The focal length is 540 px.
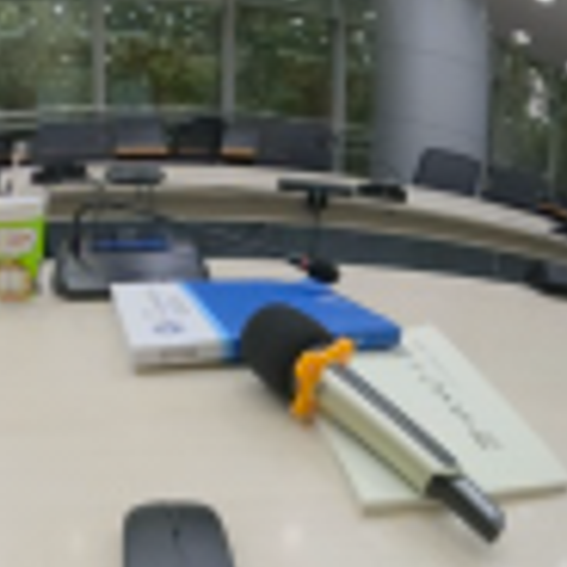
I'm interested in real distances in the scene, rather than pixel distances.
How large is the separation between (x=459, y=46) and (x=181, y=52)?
2775 millimetres

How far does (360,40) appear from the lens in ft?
19.074

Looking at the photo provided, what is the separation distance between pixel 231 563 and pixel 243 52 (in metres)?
5.808

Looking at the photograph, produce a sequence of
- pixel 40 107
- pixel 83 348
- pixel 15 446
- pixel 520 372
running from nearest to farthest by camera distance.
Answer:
pixel 15 446 < pixel 83 348 < pixel 520 372 < pixel 40 107

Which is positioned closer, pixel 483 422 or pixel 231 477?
pixel 231 477

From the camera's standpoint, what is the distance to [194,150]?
3020 mm

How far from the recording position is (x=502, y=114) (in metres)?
5.859

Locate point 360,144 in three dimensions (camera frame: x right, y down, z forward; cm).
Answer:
(96.3, -165.6, 619.2)

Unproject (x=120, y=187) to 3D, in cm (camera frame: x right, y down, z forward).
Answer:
(-52.1, -33.6, 173.8)

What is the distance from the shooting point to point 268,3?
17.523 ft

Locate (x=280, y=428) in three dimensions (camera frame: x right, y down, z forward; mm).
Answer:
(-1, 114, 423)

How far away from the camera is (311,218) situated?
1.969 meters

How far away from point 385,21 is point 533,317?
4.010m

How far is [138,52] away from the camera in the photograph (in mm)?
4989

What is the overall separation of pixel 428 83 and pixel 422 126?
0.374 metres

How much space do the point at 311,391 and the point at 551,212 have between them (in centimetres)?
466.1

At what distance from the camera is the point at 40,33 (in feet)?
14.784

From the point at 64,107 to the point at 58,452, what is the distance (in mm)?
5207

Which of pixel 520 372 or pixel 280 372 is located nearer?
pixel 280 372

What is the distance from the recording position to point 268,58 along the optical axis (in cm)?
553.3

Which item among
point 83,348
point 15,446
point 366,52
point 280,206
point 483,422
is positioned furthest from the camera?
point 366,52

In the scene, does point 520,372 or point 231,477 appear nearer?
point 231,477

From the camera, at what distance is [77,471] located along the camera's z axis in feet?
1.084
